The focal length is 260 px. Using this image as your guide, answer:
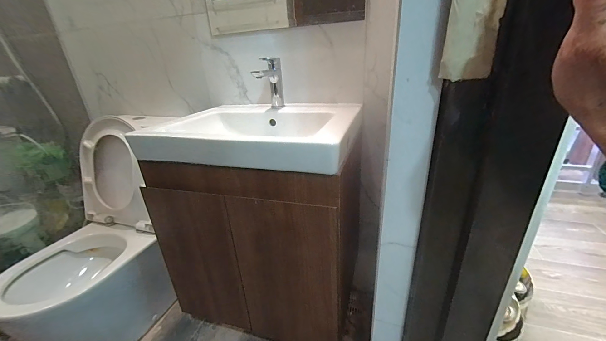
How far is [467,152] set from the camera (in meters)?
0.294

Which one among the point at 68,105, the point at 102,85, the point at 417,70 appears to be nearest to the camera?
the point at 417,70

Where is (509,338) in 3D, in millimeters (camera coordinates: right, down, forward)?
(573, 467, 713)

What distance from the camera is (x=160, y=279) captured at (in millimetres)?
1059

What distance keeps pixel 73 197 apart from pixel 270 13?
1.736 meters

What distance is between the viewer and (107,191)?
1.077m

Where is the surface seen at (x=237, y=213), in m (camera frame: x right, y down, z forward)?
(-0.159, 0.105, 0.625)

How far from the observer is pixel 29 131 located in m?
1.352

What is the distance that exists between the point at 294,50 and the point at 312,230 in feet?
2.013

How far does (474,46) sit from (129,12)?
1188 millimetres

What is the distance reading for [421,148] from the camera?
1.046 ft

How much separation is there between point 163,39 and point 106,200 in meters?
0.697

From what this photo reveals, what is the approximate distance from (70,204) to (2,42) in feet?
2.625

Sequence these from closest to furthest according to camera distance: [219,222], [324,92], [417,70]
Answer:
1. [417,70]
2. [219,222]
3. [324,92]

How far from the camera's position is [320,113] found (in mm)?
785

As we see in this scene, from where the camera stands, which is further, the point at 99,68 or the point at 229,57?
the point at 99,68

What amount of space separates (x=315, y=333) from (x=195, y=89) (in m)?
0.963

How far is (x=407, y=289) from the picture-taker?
0.410 metres

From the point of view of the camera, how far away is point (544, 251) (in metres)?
1.259

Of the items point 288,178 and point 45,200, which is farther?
point 45,200

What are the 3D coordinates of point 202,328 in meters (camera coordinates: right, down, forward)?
(-0.405, 0.636, 1.031)

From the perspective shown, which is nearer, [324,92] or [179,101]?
[324,92]

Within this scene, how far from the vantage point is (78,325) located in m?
0.950
